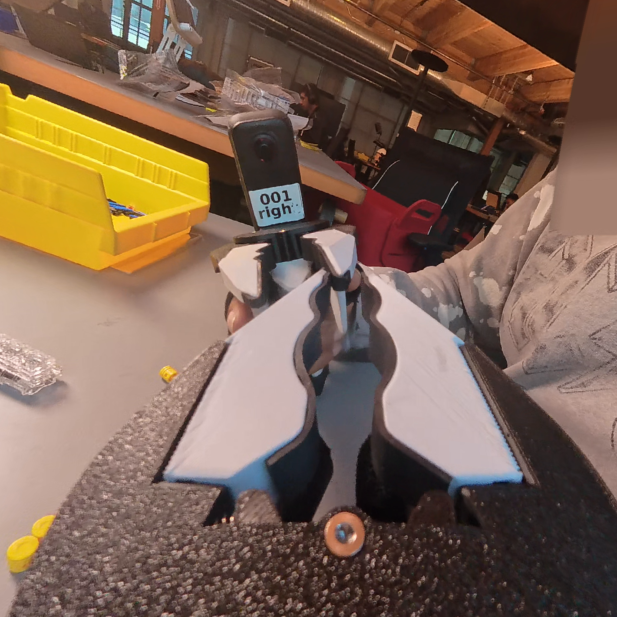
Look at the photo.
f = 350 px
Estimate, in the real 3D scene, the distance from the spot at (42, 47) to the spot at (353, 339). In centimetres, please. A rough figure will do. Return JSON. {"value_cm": 91}
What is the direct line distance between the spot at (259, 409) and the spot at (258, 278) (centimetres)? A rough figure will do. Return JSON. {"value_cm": 9}
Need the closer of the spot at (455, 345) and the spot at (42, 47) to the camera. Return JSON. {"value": "spot at (455, 345)"}
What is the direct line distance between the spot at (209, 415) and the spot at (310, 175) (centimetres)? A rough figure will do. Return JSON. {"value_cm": 64}
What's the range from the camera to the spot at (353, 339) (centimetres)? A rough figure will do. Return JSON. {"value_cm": 37}
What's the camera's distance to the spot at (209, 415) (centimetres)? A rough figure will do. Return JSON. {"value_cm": 8}
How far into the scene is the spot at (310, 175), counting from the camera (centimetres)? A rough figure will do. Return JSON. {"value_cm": 65}
